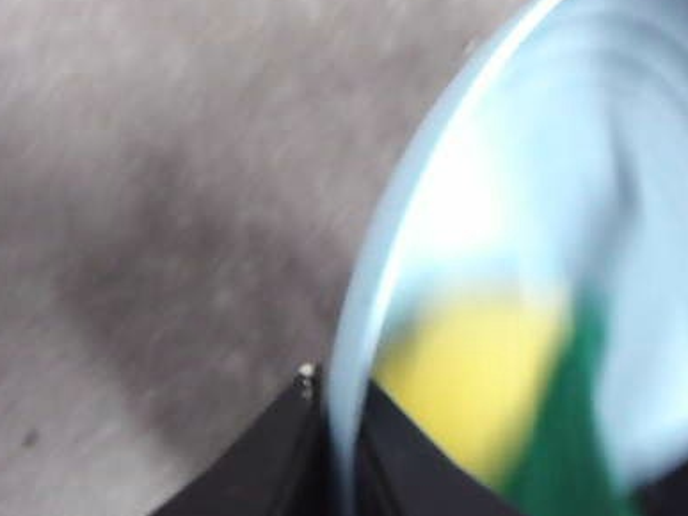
Which is at a greater distance from the camera, point <479, 196> or the plate @ <676, 157>?
[A] the plate @ <676, 157> [B] point <479, 196>
Answer:
A
Which lies at the greater depth: point <504, 403> or point <194, 353>?
[A] point <194, 353> [B] point <504, 403>
Answer:
A
I want to know how far point <139, 235> is from the camera.
[A] 0.264 m [B] 0.178 m
Answer:
A
Does point <674, 433> appear closer to the camera than point <246, 143> in this picture?
[A] Yes [B] No
Answer:
A
Estimate the distance between the camera and point <125, 513>.
[A] 0.238 m [B] 0.109 m
Answer:
A
